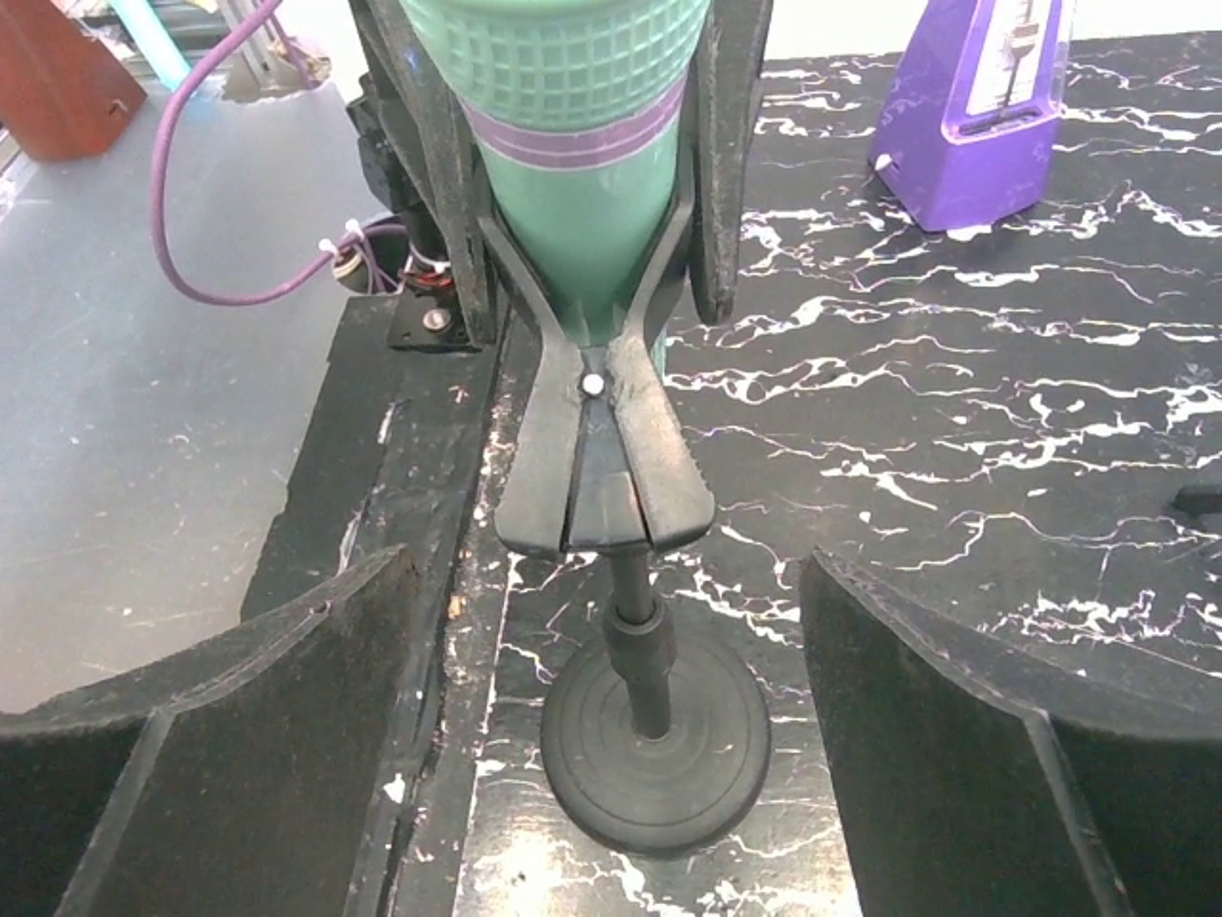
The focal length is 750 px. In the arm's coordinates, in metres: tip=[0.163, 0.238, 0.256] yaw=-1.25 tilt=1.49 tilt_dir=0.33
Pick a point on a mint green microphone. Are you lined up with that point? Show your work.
Mint green microphone: pixel (566, 86)
Where the gripper would land if lowered vertically: (604, 565)
Error right in the picture ≈ 0.004 m
Error up in the picture ≈ 0.024 m
Picture right, in the arm's axes = (cos(yaw), sin(yaw)) = (cos(-1.25), sin(-1.25)) = (0.315, -0.949)
Picture up, in the arm's axes = (-sin(yaw), cos(yaw)) = (0.949, 0.315)
Move = error right * picture right + error up * picture up = 0.004 * (0.315, -0.949) + 0.024 * (0.949, 0.315) = (0.024, 0.004) m
Target = tip + move = (0.163, 0.238) + (0.024, 0.004) = (0.187, 0.242) m
Length of the move = sqrt(0.024^2 + 0.004^2) = 0.024 m
Lined up (within 0.02 m)? 0.024 >= 0.02, so no
